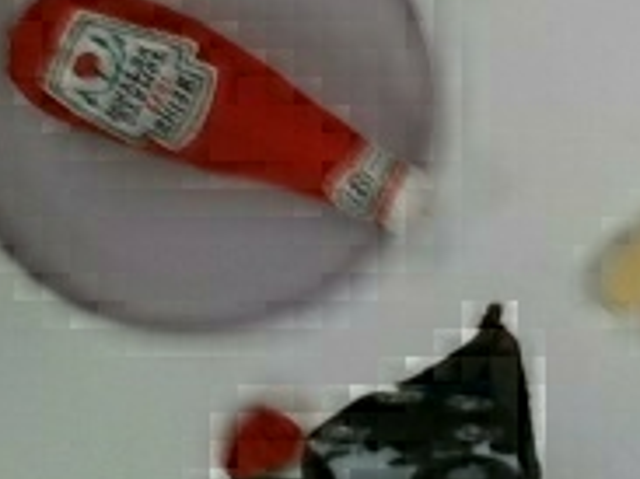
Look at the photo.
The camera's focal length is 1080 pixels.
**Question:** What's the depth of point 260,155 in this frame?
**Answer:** 21.7 inches

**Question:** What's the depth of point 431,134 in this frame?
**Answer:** 23.2 inches

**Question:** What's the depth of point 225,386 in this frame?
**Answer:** 24.0 inches

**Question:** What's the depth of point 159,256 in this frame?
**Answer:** 24.2 inches

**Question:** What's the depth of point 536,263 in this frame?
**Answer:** 23.1 inches

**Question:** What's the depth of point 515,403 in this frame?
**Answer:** 5.2 inches

